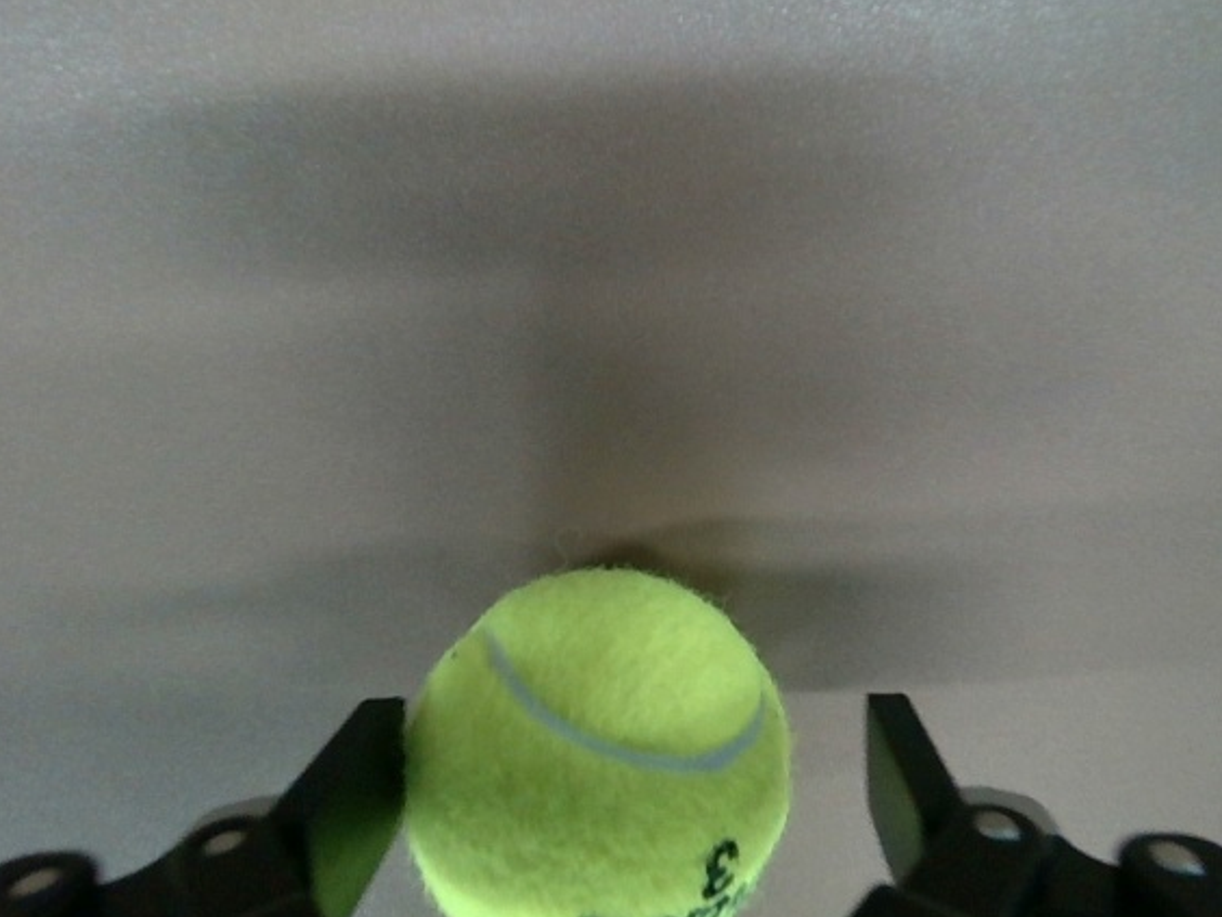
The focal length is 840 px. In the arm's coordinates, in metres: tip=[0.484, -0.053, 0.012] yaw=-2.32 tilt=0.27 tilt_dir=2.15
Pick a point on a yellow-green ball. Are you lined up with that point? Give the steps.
Yellow-green ball: pixel (599, 766)
Where the gripper would land: (636, 716)
Offset right in the image: about -0.001 m
Offset up in the image: about 0.019 m (measured parallel to the ground, though from here the point appears below the landing spot)
Image right, in the arm's axes = (cos(yaw), sin(yaw)) = (cos(-2.32), sin(-2.32)) = (-0.681, -0.732)
Image up, in the arm's axes = (-sin(yaw), cos(yaw)) = (0.732, -0.681)
Move = offset right * image right + offset up * image up = -0.001 * (-0.681, -0.732) + 0.019 * (0.732, -0.681) = (0.015, -0.012) m
Goal = tip + move = (0.484, -0.053) + (0.015, -0.012) = (0.499, -0.065) m
Length of the move = sqrt(0.015^2 + (-0.012)^2) = 0.019 m
Lined up (within 0.02 m)? 0.019 < 0.02, so yes
